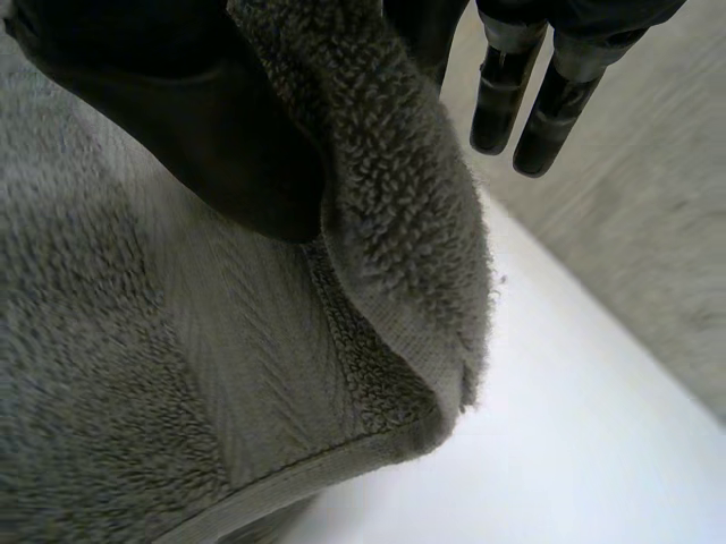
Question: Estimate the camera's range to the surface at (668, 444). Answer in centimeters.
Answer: 40.4 cm

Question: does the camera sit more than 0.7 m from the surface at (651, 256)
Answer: No

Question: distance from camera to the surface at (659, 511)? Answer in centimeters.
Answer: 32.7 cm

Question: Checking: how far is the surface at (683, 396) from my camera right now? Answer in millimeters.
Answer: 509 mm

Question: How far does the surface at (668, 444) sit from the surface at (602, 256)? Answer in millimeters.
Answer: 257 mm

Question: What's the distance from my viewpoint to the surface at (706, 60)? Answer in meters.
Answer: 0.509 m

